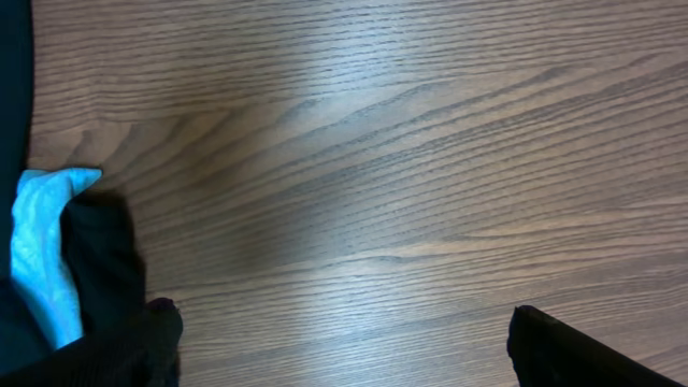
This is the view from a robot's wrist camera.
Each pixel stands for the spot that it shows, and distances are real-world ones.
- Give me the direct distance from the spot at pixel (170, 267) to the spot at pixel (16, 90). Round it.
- about 14 cm
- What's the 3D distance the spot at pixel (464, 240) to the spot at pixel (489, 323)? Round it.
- about 9 cm
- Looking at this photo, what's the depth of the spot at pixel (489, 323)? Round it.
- about 31 cm
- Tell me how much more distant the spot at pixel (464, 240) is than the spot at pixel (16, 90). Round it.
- about 8 cm
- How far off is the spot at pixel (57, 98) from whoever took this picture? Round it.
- about 22 cm
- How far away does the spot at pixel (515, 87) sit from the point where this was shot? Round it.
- about 25 cm
